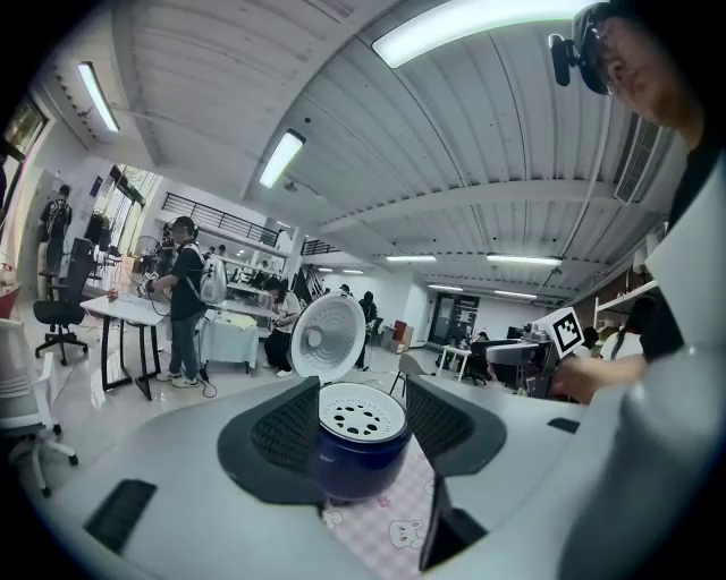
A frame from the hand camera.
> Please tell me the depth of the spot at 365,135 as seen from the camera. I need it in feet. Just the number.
4.5
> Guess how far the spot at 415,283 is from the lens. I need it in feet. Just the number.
15.9
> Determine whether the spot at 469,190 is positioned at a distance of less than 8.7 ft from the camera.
yes
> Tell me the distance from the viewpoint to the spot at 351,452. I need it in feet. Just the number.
0.8
